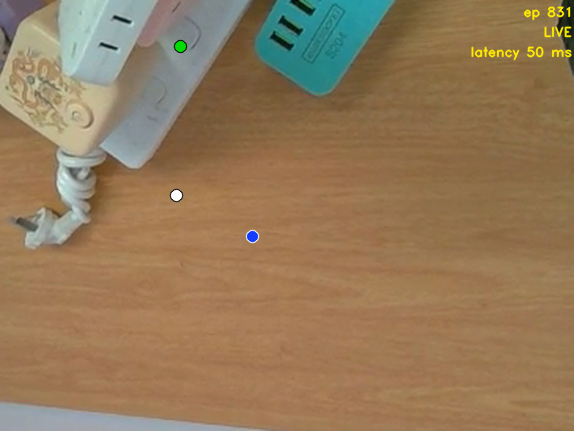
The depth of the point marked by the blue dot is 443 mm.
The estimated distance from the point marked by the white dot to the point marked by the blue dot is 61 mm.
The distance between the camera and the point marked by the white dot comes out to 439 mm.
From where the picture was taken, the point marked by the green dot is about 342 mm away.
